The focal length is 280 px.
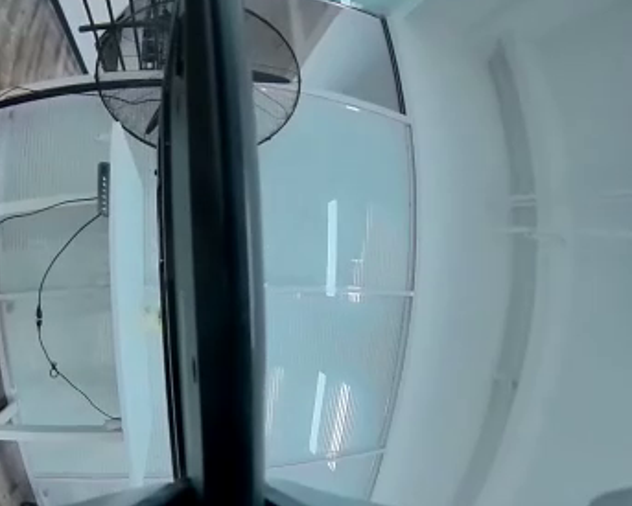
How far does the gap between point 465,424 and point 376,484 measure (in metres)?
0.85

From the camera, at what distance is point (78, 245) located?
38.13 inches

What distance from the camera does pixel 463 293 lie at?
6.408ft

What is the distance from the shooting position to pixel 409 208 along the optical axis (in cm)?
182.3

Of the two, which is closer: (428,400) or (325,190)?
(325,190)

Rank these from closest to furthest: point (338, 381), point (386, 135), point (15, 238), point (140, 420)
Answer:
point (140, 420) < point (15, 238) < point (338, 381) < point (386, 135)

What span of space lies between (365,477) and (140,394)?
1693 millimetres

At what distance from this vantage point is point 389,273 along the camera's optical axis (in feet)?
5.63

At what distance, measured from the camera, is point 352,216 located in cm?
161.8

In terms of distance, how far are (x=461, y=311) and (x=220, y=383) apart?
2.17m

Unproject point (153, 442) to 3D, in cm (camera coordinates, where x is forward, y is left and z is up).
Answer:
(98.6, 76.1, -92.4)

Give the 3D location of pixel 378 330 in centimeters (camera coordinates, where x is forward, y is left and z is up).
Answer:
(166.3, -38.1, -43.4)

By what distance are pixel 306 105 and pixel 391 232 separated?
2.711 ft

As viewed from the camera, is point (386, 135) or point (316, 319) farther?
point (386, 135)

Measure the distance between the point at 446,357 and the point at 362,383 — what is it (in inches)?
26.90

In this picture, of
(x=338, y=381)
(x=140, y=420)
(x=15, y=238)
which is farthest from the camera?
(x=338, y=381)

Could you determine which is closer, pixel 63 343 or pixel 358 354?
pixel 63 343

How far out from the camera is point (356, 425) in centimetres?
157.0

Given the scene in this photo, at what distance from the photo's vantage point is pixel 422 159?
1.87 m

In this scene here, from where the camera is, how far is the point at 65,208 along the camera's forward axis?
3.150ft

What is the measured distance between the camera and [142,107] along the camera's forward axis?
92.4cm

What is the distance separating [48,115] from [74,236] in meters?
0.67

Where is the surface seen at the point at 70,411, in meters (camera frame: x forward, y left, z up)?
(0.827, 1.152, -0.713)
